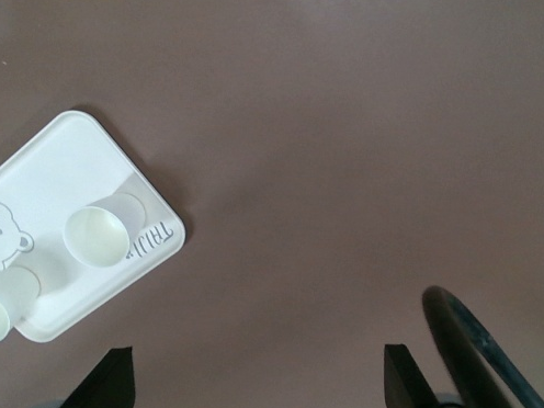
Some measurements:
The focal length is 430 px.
(1) Distance of the point at (116, 280) from the lens? No need to be exact. Spell it out.
Solution: Five hundred ninety-four millimetres.
(2) How far is the point at (503, 54) from me, looking through this camera? No need to be exact. Spell it out.
Solution: Four hundred fifty-eight millimetres.
(3) I'd like the distance from the camera to the tray at (55, 167). No need to be exact. Spell it out.
Solution: Five hundred forty-four millimetres.
(4) how far between the point at (116, 280) and the tray at (55, 167)
No need to be exact. Spell it out.
Solution: One hundred seventy-one millimetres.
(5) The point at (528, 178) — depth? No need to be exact. Spell it out.
Solution: Five hundred three millimetres.
(6) How far into the scene is the point at (150, 78), counting from the camera? No need to be exact. Spell it out.
Solution: Four hundred ninety-nine millimetres.
(7) Distance from the point at (437, 151) to the point at (328, 190)? No need to be exact. Spell it out.
Solution: One hundred thirty-eight millimetres.
(8) How far is the point at (328, 190) from where the picture was taken? No need to be exact. Spell it out.
Solution: Five hundred twenty-nine millimetres.
